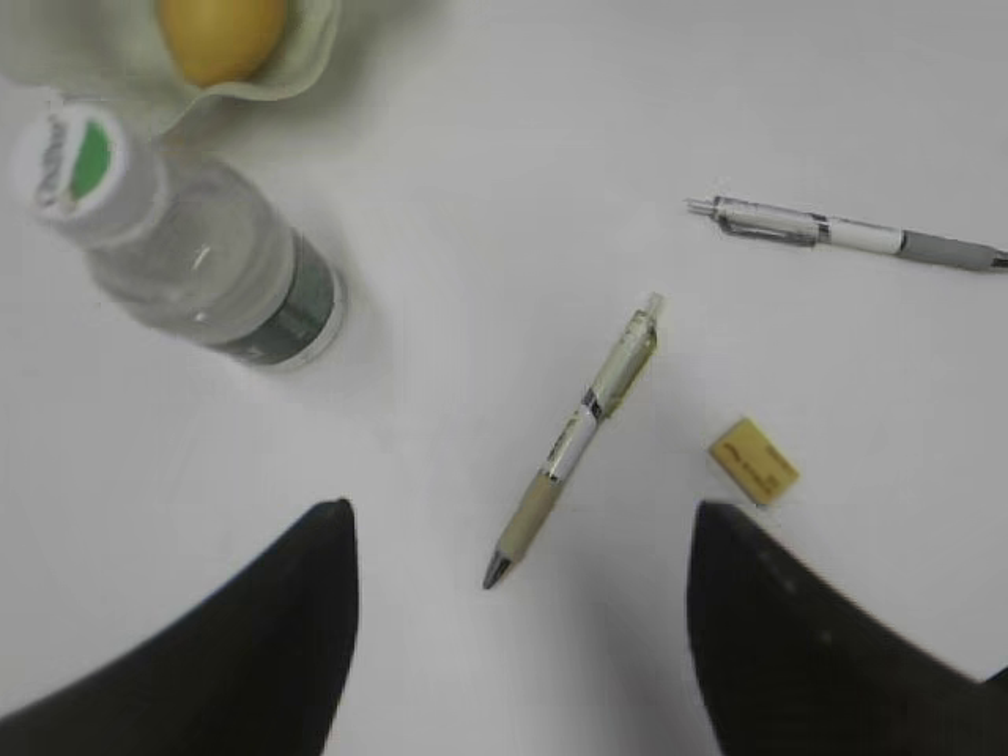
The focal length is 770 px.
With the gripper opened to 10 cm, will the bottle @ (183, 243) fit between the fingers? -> Yes.
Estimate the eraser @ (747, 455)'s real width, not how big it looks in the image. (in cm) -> Approximately 2.3 cm.
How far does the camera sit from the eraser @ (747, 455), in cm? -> Approximately 33.0 cm.
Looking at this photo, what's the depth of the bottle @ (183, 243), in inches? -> Approximately 9.5 in.
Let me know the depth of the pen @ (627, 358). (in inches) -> Approximately 13.5 in.
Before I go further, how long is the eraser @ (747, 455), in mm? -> Approximately 33 mm.
